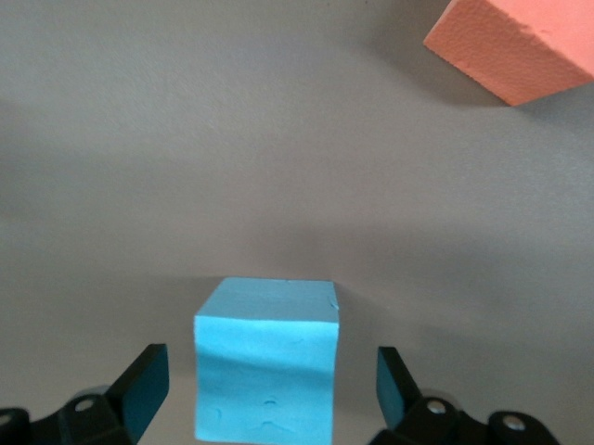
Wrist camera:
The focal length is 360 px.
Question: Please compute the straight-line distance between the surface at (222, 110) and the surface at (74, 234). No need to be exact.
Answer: Roughly 11 centimetres.

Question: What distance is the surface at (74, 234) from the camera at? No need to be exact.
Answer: I'd say 21 centimetres.

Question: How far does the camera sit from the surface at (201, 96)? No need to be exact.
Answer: I'd estimate 19 centimetres.

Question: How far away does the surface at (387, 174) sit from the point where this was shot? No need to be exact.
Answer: Roughly 19 centimetres from the viewpoint.

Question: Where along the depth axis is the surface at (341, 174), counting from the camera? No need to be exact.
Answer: The camera is 20 centimetres from the surface at (341, 174).

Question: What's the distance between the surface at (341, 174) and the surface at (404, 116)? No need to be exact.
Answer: Somewhere around 5 centimetres.

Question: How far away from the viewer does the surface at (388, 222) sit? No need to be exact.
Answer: Close to 20 centimetres.

